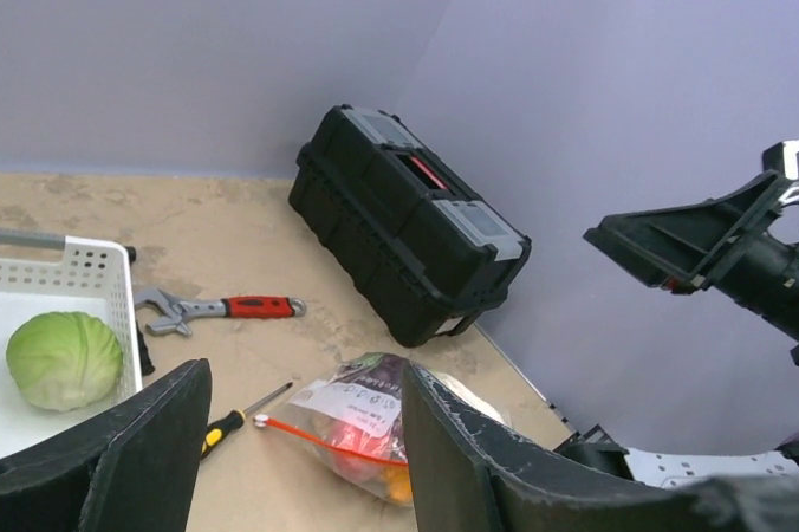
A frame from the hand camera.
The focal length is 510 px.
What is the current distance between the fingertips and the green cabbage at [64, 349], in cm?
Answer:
39.3
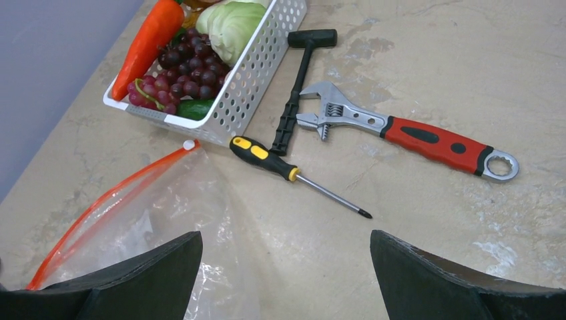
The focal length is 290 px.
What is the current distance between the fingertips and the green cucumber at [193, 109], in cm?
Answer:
31.2
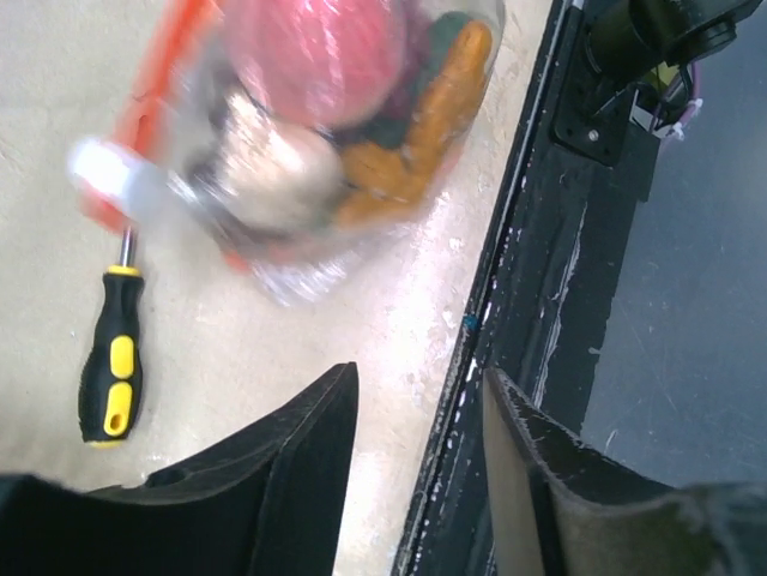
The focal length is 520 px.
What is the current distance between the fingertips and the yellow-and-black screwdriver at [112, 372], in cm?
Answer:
22.7
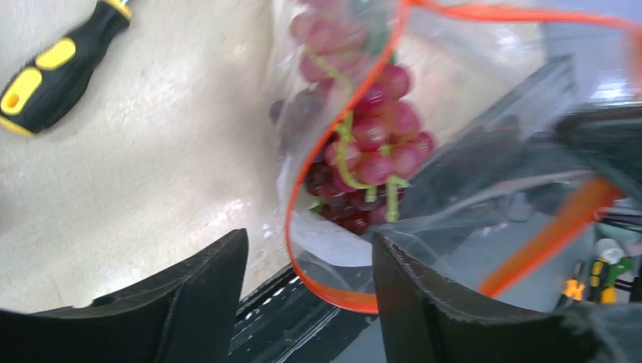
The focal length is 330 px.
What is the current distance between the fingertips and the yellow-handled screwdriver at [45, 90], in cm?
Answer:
18.1
